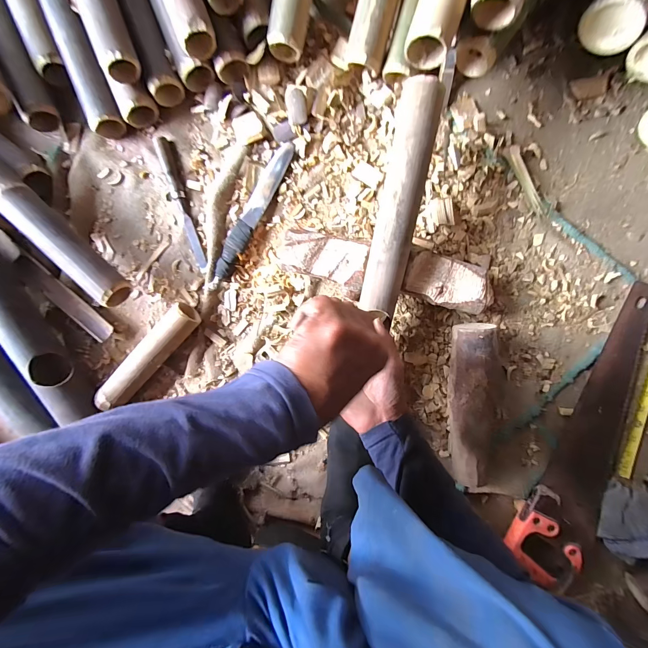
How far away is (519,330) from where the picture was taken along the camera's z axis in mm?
524

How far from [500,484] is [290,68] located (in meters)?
0.78

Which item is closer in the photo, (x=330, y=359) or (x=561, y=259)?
(x=330, y=359)

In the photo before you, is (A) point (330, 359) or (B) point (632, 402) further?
(B) point (632, 402)

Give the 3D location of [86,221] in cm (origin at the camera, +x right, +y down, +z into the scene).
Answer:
(-44.2, -19.1, 58.9)

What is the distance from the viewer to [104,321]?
57.6cm

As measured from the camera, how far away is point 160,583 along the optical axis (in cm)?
34.5

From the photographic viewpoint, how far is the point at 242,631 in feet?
1.06

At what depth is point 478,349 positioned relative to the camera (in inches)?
18.12

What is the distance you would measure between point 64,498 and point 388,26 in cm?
65.7

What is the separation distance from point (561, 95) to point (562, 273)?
0.923 ft

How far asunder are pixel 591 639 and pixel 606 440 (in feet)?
1.64

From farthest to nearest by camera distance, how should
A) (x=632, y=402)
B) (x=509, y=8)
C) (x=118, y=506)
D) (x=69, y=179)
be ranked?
(x=69, y=179), (x=632, y=402), (x=509, y=8), (x=118, y=506)

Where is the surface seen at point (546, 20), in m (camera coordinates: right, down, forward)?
(0.344, -0.470, 0.489)

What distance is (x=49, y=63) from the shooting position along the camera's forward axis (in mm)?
542

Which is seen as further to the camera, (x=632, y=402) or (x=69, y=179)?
(x=69, y=179)

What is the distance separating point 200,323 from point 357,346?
39.7cm

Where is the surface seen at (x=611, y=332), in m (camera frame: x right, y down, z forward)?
(0.455, 0.014, 0.500)

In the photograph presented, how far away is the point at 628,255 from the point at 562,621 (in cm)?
56.9

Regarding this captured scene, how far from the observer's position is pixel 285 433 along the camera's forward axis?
0.23 m

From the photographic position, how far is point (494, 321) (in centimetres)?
52.5

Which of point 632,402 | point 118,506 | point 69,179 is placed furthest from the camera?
point 69,179

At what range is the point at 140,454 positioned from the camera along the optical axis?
0.644 ft
